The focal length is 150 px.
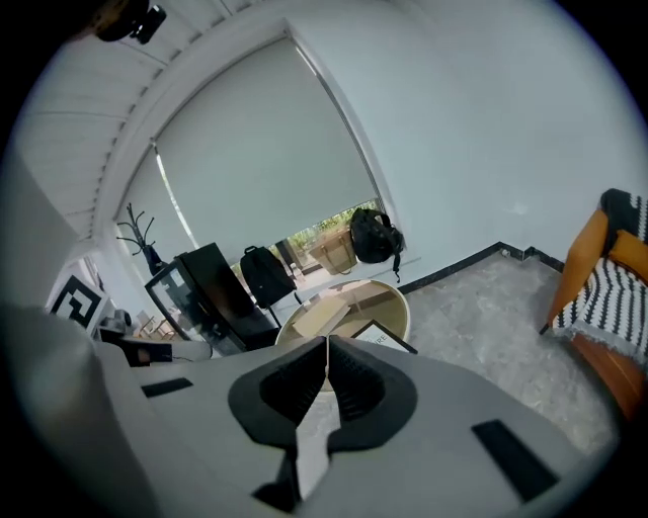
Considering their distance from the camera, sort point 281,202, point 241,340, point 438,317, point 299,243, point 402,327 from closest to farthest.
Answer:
point 402,327 → point 438,317 → point 241,340 → point 281,202 → point 299,243

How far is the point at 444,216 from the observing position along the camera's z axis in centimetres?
96.5

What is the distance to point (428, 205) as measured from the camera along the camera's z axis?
948 mm

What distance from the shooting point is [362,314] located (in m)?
0.65

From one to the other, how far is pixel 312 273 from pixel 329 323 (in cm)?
85.6

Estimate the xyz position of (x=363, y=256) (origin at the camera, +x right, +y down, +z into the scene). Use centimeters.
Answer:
(26.1, -3.4, 107.5)

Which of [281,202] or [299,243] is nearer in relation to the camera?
[281,202]

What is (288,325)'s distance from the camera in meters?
0.77

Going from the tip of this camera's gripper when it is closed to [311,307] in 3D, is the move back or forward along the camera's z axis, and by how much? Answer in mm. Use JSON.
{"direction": "forward", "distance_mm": 707}

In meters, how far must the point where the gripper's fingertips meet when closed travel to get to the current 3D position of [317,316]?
0.58

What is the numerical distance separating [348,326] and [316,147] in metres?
1.24

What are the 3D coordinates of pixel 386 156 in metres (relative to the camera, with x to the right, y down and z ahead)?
(0.383, -0.685, 0.849)

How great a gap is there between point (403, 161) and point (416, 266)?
783 mm

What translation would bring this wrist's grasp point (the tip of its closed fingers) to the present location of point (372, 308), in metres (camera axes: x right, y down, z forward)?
(0.213, 0.163, 0.569)

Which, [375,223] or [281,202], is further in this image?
[281,202]

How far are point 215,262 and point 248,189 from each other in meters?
0.66

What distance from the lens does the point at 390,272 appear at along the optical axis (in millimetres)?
1140

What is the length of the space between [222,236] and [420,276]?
182.2cm

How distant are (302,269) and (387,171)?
110.2cm

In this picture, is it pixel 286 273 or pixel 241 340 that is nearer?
pixel 241 340

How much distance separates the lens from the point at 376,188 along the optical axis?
1125 millimetres

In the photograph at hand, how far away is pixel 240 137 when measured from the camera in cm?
98.1

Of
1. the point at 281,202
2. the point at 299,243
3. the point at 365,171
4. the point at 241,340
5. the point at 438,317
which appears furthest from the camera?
the point at 299,243

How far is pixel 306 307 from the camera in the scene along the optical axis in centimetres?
83.9

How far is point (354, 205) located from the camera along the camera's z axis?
1.18 metres

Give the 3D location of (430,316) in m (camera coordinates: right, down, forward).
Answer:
(0.721, 0.384, 0.920)

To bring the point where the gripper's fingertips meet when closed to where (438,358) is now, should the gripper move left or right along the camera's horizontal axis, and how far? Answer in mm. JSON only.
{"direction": "right", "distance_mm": 624}
